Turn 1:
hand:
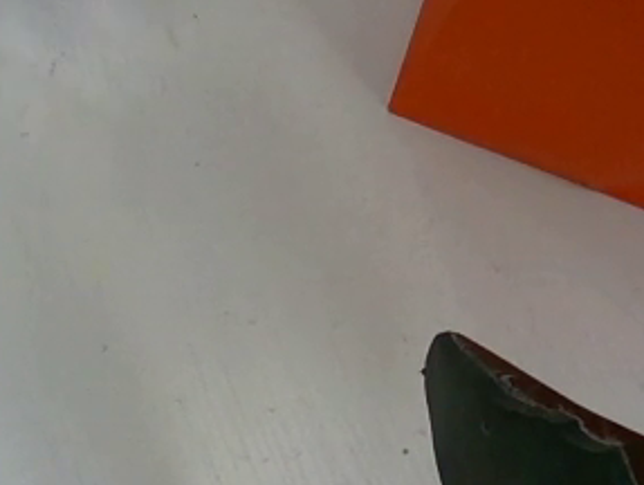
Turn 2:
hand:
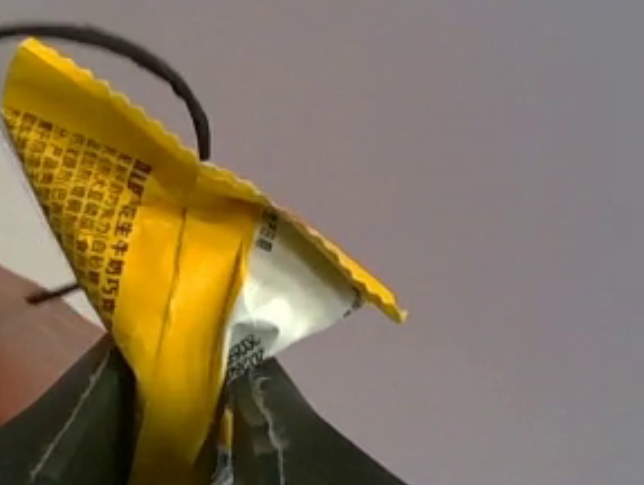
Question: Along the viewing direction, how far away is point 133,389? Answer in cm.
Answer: Roughly 12 cm from the viewpoint.

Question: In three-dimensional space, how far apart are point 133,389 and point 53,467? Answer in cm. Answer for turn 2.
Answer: 4 cm or so.

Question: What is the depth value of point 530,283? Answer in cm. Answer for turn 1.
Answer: Roughly 38 cm from the viewpoint.

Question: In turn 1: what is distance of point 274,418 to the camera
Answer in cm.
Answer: 34 cm from the camera.

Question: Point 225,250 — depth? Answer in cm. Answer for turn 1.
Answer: It's about 35 cm away.

